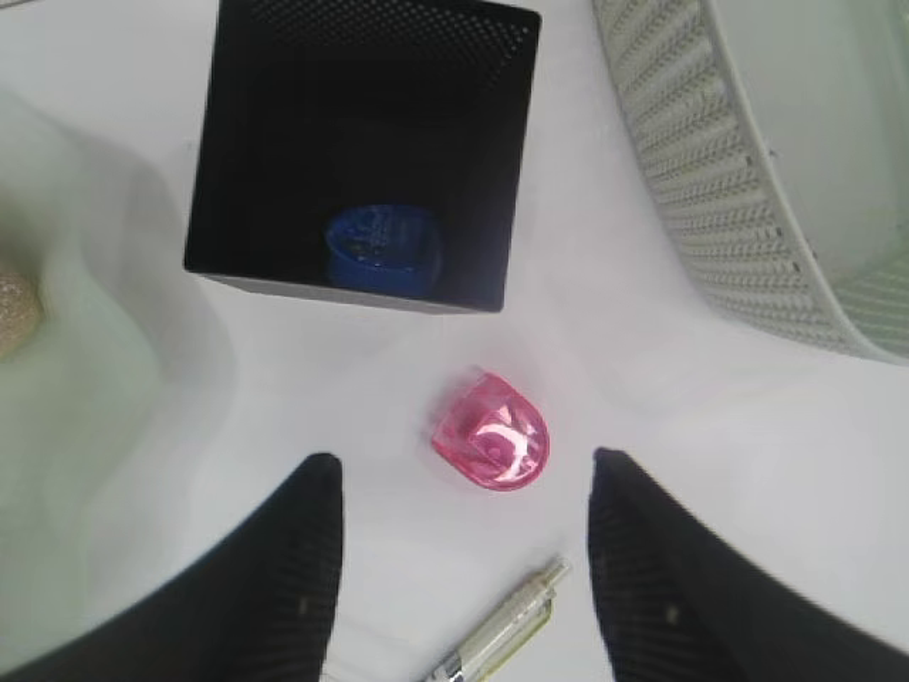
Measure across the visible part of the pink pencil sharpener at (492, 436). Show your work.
Physical span ~ 3.6 cm
Edges: (461, 474), (526, 397)
Apparent span = sqrt((526 - 461)**2 + (474 - 397)**2) = 101 px
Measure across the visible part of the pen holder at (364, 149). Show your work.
Physical span ~ 7.0 cm
Edges: (203, 124), (518, 166)
Apparent span = sqrt((518 - 203)**2 + (166 - 124)**2) = 318 px
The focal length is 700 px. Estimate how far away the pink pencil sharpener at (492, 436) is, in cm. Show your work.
Distance from the camera = focal length * physical span / apparent span = 700 * 3.6 / 101 = 25.0 cm
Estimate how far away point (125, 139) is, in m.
0.245
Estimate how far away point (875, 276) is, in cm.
28.8
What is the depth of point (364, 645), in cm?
26.1
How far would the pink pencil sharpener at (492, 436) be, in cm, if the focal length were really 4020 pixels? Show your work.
Distance from the camera = focal length * physical span / apparent span = 4020 * 3.6 / 101 = 143.3 cm
